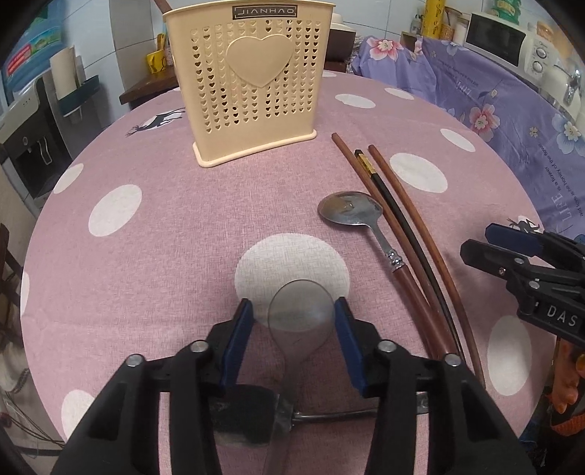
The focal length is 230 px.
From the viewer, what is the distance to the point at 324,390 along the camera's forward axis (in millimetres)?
99

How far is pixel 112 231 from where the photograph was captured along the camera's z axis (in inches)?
6.17

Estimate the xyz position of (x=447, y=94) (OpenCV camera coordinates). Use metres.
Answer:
(0.642, -0.605, 0.651)

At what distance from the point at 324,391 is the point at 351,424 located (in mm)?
25

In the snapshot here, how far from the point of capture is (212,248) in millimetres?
149

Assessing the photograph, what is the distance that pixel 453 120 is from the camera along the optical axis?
342 mm

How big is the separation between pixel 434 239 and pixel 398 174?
80 millimetres

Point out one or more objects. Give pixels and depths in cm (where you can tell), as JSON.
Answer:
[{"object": "worktop", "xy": [152, 233], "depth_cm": 15.6}, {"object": "cream utensil holder", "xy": [252, 85], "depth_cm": 15.9}, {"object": "clear plastic spoon", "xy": [298, 311]}, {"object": "thin metal stem", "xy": [343, 415], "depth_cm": 8.8}]

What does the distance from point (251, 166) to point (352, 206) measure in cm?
10.4

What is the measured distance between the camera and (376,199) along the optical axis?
17.8 cm

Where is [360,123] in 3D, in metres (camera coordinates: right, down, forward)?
(0.090, -0.153, 0.269)

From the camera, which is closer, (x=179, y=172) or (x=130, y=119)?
(x=179, y=172)

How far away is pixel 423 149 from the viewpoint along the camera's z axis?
244 mm

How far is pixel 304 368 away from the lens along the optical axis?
106mm

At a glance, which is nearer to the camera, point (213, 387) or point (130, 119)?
point (213, 387)

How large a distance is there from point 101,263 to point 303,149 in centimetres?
21.7

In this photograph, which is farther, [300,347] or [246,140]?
[246,140]

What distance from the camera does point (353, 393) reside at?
0.097m
